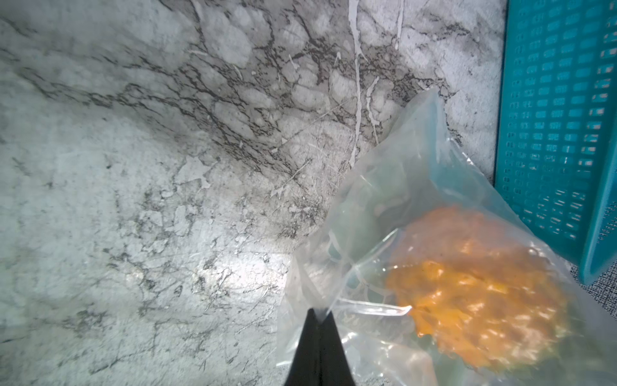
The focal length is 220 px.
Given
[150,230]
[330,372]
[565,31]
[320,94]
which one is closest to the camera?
[330,372]

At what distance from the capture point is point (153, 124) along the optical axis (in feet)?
0.423

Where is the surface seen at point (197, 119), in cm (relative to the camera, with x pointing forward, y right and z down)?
(13.8, -7.6, -4.6)

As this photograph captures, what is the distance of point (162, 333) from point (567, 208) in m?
0.369

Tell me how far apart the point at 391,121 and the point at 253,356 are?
0.240 metres

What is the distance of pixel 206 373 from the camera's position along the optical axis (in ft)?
0.594

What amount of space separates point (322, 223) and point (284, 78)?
0.374 ft

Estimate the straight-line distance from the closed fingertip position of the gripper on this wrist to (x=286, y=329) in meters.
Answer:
0.122

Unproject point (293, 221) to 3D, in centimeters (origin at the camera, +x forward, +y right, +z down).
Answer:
(18.3, -1.8, 2.0)

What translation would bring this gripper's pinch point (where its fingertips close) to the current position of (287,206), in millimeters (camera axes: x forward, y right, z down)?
(82, -23, -43)

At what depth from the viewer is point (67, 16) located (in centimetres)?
10.5

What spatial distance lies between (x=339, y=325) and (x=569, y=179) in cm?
25.1

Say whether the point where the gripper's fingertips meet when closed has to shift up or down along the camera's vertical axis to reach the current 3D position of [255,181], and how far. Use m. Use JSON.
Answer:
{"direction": "up", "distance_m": 0.061}

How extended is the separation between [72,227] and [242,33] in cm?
14.8

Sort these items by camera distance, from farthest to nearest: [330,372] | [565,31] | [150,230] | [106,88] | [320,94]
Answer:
[565,31]
[320,94]
[150,230]
[106,88]
[330,372]

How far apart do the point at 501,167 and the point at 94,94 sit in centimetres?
38.9

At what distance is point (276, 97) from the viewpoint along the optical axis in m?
0.155

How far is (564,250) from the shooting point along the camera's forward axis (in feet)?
0.691

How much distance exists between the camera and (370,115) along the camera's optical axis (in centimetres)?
19.1

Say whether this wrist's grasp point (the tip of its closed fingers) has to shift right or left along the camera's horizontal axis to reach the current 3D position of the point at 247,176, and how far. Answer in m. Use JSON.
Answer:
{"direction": "left", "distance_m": 0.050}

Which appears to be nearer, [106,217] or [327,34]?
[106,217]

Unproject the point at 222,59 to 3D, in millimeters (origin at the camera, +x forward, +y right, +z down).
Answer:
(136, -58, -81)

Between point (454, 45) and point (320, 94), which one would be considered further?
point (454, 45)

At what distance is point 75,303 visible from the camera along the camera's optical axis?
133 mm

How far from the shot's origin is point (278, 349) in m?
0.204

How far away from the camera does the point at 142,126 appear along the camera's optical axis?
0.416 feet

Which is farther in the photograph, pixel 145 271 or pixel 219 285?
pixel 219 285
